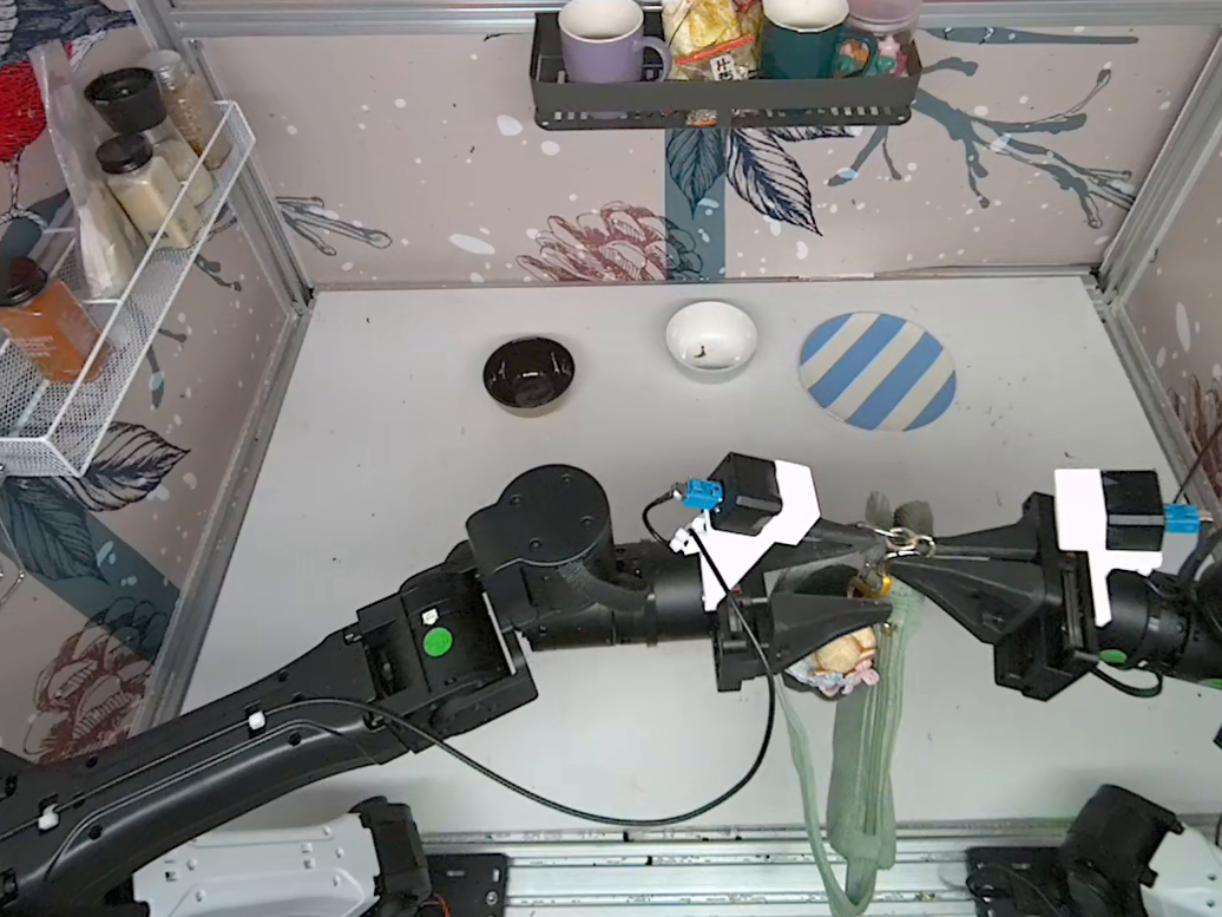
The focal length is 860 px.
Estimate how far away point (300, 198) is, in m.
1.16
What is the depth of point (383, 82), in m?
1.03
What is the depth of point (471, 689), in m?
0.44
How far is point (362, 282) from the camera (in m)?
1.26
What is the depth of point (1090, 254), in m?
1.27
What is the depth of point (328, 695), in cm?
43.6
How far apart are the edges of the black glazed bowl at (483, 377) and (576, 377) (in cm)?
11.5
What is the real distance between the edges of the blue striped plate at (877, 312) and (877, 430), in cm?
18.1
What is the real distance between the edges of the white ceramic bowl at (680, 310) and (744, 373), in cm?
11.7
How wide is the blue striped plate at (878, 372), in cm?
20.6
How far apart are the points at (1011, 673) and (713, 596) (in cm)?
17.3
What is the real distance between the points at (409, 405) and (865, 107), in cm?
66.1
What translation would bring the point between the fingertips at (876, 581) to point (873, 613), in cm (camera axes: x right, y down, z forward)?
-0.8, 1.2, -2.3
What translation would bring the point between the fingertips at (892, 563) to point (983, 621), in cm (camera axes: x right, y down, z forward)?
5.3, 3.4, 0.1
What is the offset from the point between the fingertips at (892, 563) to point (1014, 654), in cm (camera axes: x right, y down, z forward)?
6.6, 4.8, -1.2
